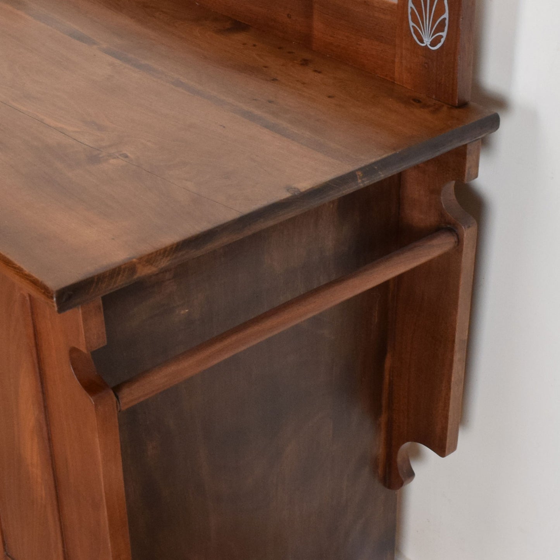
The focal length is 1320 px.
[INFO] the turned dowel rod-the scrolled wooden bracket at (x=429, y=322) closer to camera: the turned dowel rod
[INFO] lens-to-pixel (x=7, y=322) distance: 117.4 cm
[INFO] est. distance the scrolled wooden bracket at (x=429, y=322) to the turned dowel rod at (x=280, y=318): 25.2 cm
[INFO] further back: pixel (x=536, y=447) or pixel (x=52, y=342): pixel (x=536, y=447)
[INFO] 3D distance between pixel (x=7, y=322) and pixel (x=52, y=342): 7.5 cm
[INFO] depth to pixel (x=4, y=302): 116.5 cm
